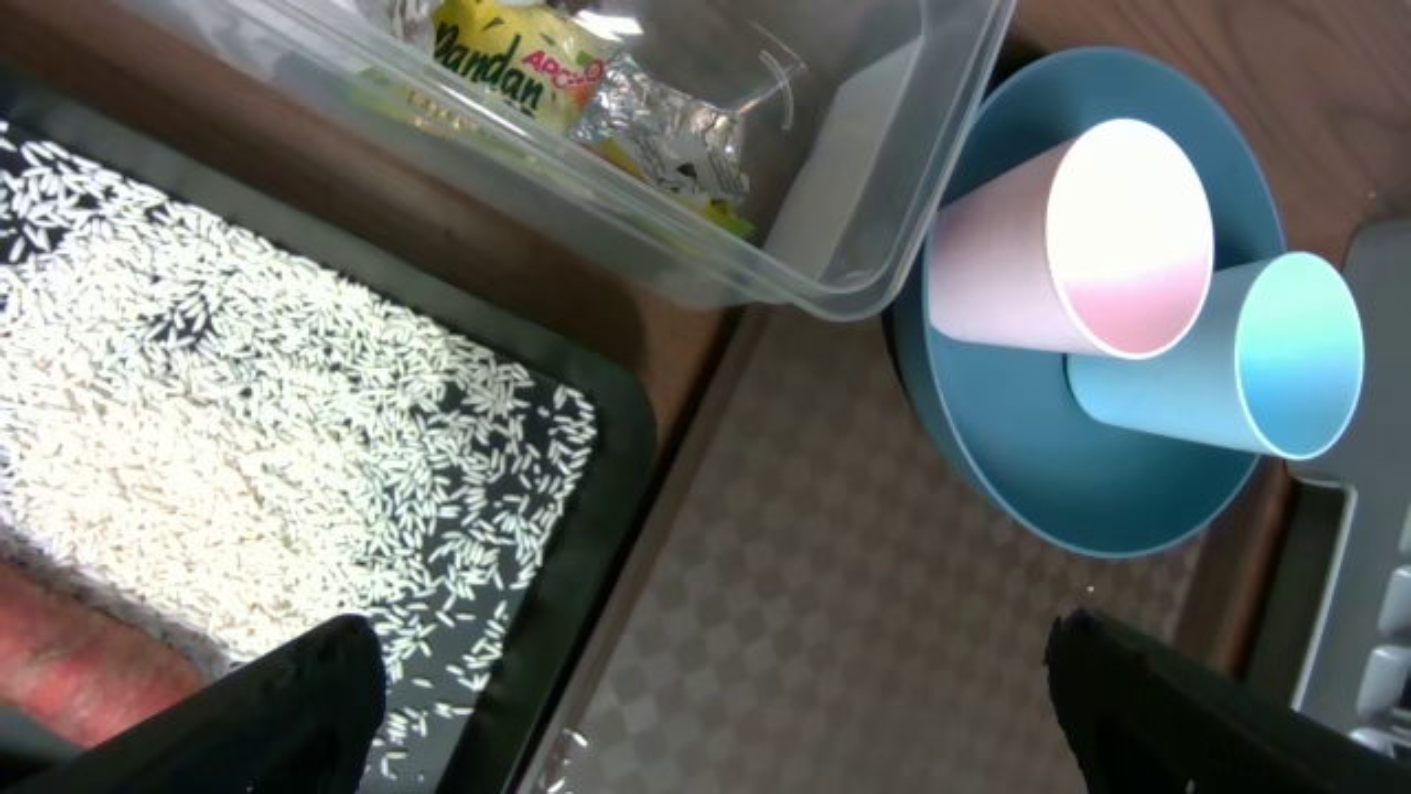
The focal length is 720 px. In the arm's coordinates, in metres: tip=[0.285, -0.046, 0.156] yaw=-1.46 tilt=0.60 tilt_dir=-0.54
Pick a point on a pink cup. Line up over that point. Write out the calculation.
Pink cup: at (1041, 261)
Spot straight below the gripper: (526, 500)
Gap right in the image ≈ 0.149 m
Gap up in the image ≈ 0.080 m
Image right, in the arm's axes = (cos(yaw), sin(yaw)) = (cos(-1.46), sin(-1.46)) = (0.111, -0.994)
Image up, in the arm's axes = (-sin(yaw), cos(yaw)) = (0.994, 0.111)
Move = gap right × image right + gap up × image up = 0.149 × (0.111, -0.994) + 0.080 × (0.994, 0.111) = (0.096, -0.139) m
New position = tip + move = (0.285, -0.046) + (0.096, -0.139) = (0.381, -0.185) m
Length of the move = √(0.096² + (-0.139)²) = 0.169 m
Lined up already (within 0.02 m)? 0.169 ≥ 0.02, so no
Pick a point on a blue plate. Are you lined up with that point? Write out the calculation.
Blue plate: at (1110, 488)
Spot straight below the gripper: (526, 500)
Gap right in the image ≈ 0.251 m
Gap up in the image ≈ -0.002 m
Image right, in the arm's axes = (cos(yaw), sin(yaw)) = (cos(-1.46), sin(-1.46)) = (0.111, -0.994)
Image up, in the arm's axes = (-sin(yaw), cos(yaw)) = (0.994, 0.111)
Move = gap right × image right + gap up × image up = 0.251 × (0.111, -0.994) + (-0.002) × (0.994, 0.111) = (0.026, -0.250) m
New position = tip + move = (0.285, -0.046) + (0.026, -0.250) = (0.311, -0.296) m
Length of the move = √(0.026² + (-0.250)²) = 0.251 m
Lined up (within 0.02 m)? 0.251 ≥ 0.02, so no
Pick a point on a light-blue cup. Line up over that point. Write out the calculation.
Light-blue cup: at (1290, 338)
Spot straight below the gripper: (526, 500)
Gap right in the image ≈ 0.288 m
Gap up in the image ≈ 0.063 m
Image right, in the arm's axes = (cos(yaw), sin(yaw)) = (cos(-1.46), sin(-1.46)) = (0.111, -0.994)
Image up, in the arm's axes = (-sin(yaw), cos(yaw)) = (0.994, 0.111)
Move = gap right × image right + gap up × image up = 0.288 × (0.111, -0.994) + 0.063 × (0.994, 0.111) = (0.095, -0.279) m
New position = tip + move = (0.285, -0.046) + (0.095, -0.279) = (0.380, -0.325) m
Length of the move = √(0.095² + (-0.279)²) = 0.295 m
Lined up already (within 0.02 m)? 0.295 ≥ 0.02, so no
